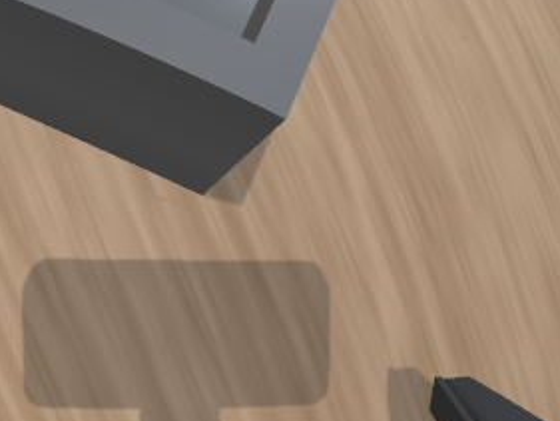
### how far is the spot at pixel (106, 218) from the bin at (10, 14) in real life
Report lengths in cm. Format: JSON
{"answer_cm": 7.1}

### What's the camera's distance to the spot at pixel (497, 300) in cm? Format: JSON
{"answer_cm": 16.6}

### Report the depth difference of the spot at pixel (531, 278) with respect to the spot at pixel (66, 116). Report lengths in cm. Format: JSON
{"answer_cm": 4.7}

### How far is the spot at pixel (387, 282) from where the picture was taken in cm? Format: JSON
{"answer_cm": 15.7}

### Kindly provide the distance between the spot at pixel (477, 326) and the spot at pixel (0, 338). Report lengths in cm. Format: JSON
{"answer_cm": 12.1}

### how much deeper in the frame is the spot at pixel (477, 326) than the spot at pixel (106, 218)
Report lengths in cm. Format: JSON
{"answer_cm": 2.2}

### does the spot at pixel (0, 338) sit closer to the lens than the bin at (10, 14) does
Format: JSON
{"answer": false}

### Estimate how far the spot at pixel (497, 300) lies from the spot at pixel (387, 282) in the physical scene. Report lengths in cm. Format: JSON
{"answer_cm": 3.4}

